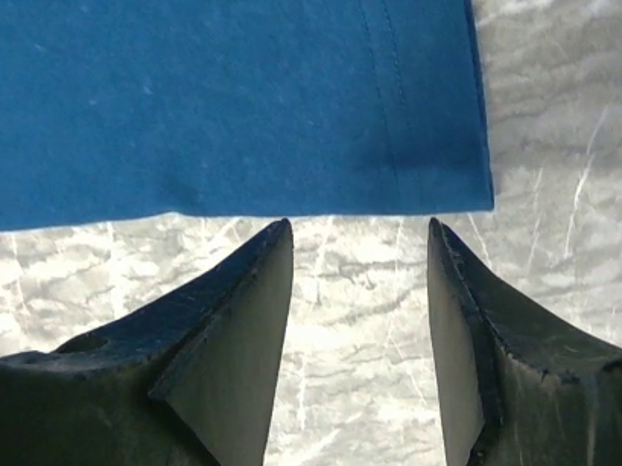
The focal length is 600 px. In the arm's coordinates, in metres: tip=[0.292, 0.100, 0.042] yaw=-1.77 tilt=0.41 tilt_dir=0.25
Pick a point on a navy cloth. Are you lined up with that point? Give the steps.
Navy cloth: at (195, 8)
Spot straight below the gripper: (381, 174)
Gap right in the picture ≈ -0.050 m
Gap up in the picture ≈ 0.048 m
Picture right, in the arm's axes = (cos(yaw), sin(yaw)) = (cos(-1.77), sin(-1.77)) = (-0.198, -0.980)
Picture up, in the arm's axes = (-sin(yaw), cos(yaw)) = (0.980, -0.198)
Move = gap right × picture right + gap up × picture up = -0.050 × (-0.198, -0.980) + 0.048 × (0.980, -0.198) = (0.057, 0.039) m
New position = tip + move = (0.292, 0.100) + (0.057, 0.039) = (0.349, 0.139) m
Length of the move = √(0.057² + 0.039²) = 0.069 m
Lined up (within 0.02 m)? 0.069 ≥ 0.02, so no
